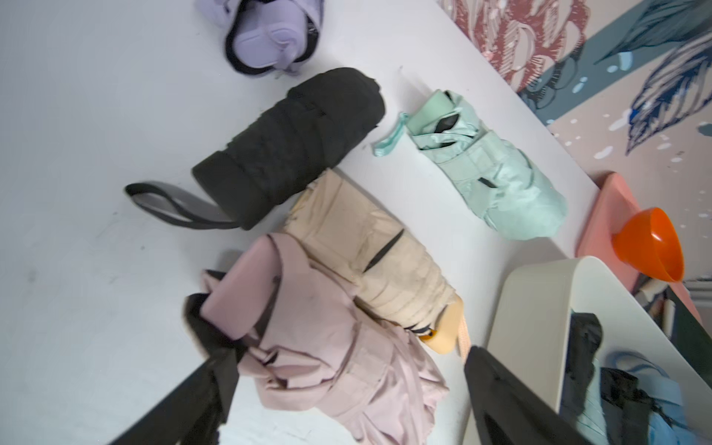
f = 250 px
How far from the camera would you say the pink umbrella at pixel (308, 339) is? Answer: 13.6 cm
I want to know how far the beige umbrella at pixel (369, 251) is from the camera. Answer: 18.2 cm
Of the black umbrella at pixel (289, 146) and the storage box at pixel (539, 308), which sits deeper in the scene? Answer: the storage box
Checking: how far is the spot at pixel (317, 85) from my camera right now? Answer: 20.1 cm
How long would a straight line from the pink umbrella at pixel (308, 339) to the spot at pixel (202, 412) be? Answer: 6.5 cm
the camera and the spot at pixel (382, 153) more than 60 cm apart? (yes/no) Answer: no
